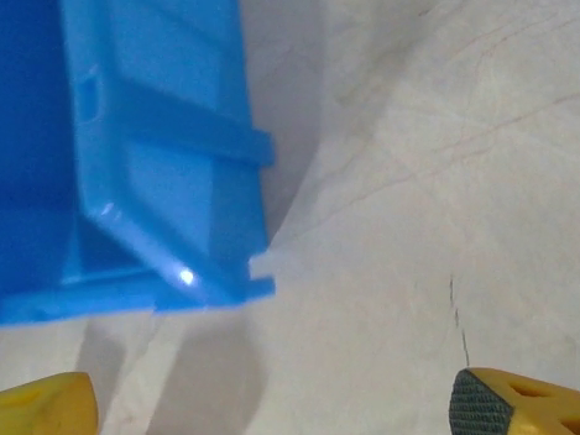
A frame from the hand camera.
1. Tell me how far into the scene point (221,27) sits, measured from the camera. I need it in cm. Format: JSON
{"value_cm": 21.9}
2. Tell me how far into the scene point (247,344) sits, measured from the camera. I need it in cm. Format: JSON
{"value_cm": 23.7}
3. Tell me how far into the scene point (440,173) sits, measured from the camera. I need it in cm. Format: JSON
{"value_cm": 20.0}
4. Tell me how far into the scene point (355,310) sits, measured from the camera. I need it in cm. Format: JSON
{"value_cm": 21.5}
